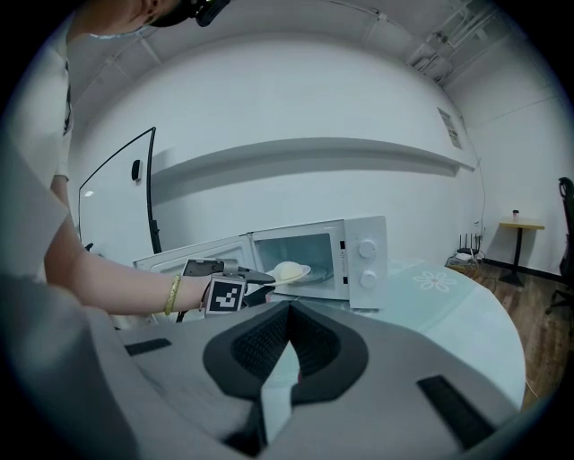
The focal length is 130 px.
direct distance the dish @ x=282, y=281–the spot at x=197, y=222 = 78.3 cm
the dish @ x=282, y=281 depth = 33.2 cm
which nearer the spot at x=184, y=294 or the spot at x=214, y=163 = The spot at x=184, y=294
